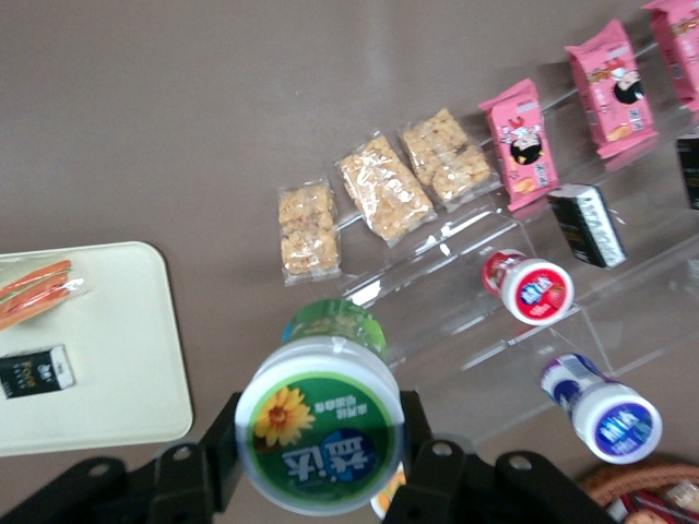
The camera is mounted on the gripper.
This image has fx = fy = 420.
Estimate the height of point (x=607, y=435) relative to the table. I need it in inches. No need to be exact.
9
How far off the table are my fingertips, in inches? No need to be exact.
14
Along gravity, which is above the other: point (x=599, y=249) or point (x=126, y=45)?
point (x=599, y=249)
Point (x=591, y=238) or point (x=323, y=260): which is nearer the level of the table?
point (x=323, y=260)
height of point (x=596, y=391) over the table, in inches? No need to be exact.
8
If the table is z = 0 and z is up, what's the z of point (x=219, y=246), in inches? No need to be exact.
0
